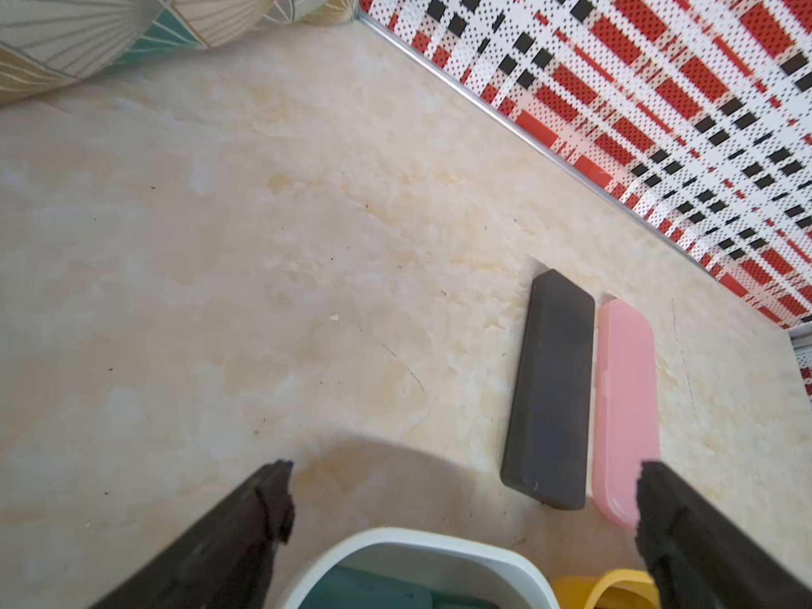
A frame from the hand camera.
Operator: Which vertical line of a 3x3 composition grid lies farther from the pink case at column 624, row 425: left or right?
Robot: left
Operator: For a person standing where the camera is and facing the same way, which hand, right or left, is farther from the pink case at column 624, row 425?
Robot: left
